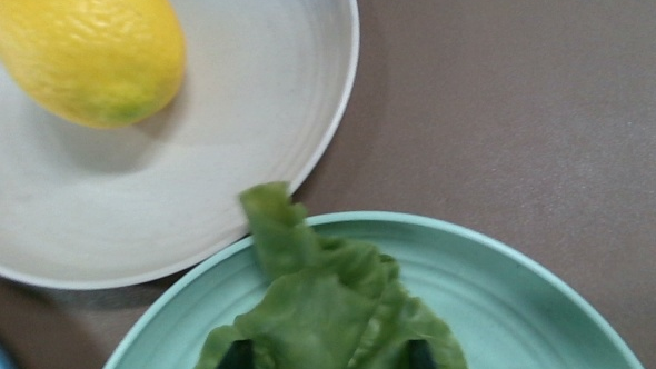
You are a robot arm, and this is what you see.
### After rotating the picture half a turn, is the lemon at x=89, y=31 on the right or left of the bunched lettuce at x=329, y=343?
right

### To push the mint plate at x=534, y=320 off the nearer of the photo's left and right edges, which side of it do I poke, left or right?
left

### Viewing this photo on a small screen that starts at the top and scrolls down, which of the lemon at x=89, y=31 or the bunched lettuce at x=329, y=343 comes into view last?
the bunched lettuce

